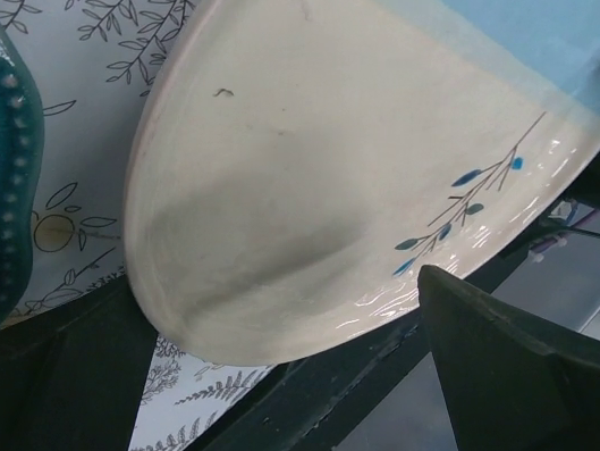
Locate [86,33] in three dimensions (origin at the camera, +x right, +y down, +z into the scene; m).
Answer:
(-0.057, -0.051, 0.116)

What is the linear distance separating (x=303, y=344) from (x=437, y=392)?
0.979ft

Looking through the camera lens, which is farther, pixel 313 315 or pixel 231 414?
pixel 231 414

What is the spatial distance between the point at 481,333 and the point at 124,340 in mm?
87

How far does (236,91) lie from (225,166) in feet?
0.07

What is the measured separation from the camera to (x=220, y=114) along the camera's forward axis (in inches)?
4.77

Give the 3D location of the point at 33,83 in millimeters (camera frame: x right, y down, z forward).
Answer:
(-58, -31, 95)

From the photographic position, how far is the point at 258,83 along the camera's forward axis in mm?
124

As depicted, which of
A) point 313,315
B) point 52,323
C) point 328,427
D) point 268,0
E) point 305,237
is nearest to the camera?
point 52,323

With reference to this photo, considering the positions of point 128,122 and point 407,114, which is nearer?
point 128,122

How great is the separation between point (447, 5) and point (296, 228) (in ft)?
0.30

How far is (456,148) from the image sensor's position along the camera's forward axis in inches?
7.39

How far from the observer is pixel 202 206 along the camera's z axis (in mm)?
130

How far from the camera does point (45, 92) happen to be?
11.6cm

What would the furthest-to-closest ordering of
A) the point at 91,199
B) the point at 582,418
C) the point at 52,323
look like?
the point at 91,199
the point at 52,323
the point at 582,418

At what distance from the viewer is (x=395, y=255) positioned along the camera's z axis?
7.80 inches

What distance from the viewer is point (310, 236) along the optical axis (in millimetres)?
164

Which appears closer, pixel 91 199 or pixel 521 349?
pixel 521 349

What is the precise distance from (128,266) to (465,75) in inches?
5.48

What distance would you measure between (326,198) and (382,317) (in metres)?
0.08

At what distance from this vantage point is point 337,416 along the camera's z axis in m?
0.32

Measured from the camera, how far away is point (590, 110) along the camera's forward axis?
0.21 metres

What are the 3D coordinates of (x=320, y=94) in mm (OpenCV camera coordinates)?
(6, -41, 139)
